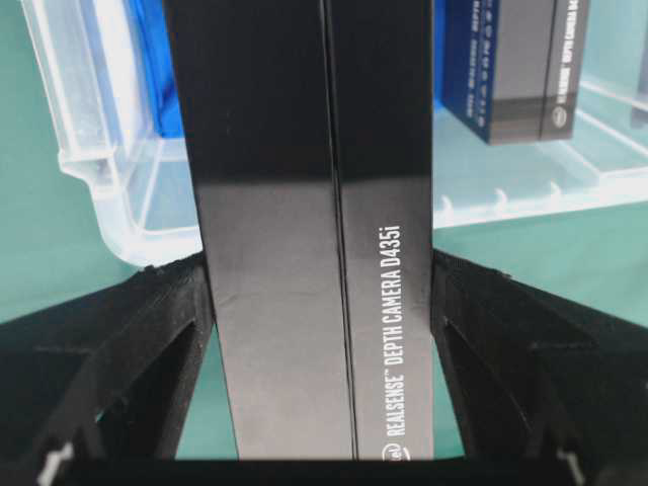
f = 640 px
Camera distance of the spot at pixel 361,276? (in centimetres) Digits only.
15.1
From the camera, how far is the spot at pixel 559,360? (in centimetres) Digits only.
9.0
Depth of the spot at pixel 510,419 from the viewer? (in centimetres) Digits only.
12.6
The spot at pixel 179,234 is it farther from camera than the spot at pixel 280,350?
yes
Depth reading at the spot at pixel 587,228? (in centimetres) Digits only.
54.6
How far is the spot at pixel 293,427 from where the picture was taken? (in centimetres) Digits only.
16.8
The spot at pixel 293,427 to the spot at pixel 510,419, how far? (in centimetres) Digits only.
6.3
